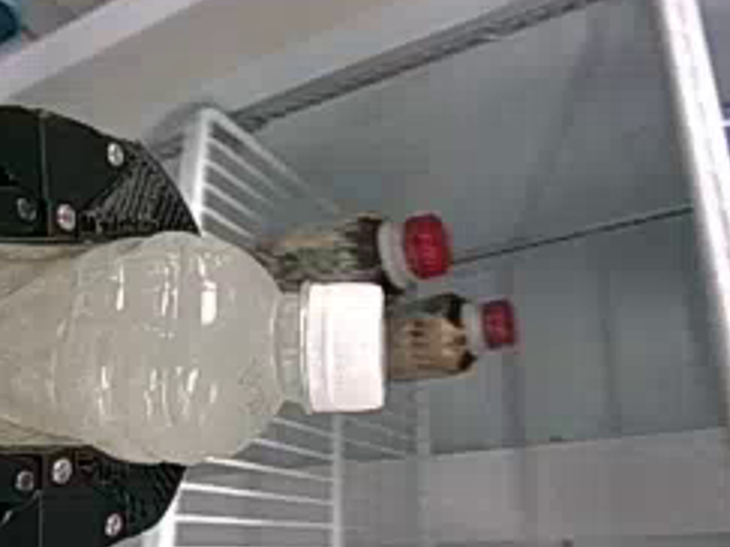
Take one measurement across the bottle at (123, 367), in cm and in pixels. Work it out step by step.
Actual span ~ 4.6 cm
Opposite edges: (123, 241), (123, 458)
Span in pixels = 458 - 241 = 217 px
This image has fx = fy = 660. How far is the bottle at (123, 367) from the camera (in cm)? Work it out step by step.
Depth = focal length * actual span / span in pixels = 660 * 4.6 / 217 = 14.0 cm
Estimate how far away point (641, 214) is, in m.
0.59
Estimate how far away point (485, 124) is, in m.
0.46
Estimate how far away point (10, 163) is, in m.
0.12
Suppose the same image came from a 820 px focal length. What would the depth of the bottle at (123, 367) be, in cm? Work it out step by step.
Depth = focal length * actual span / span in pixels = 820 * 4.6 / 217 = 17.4 cm
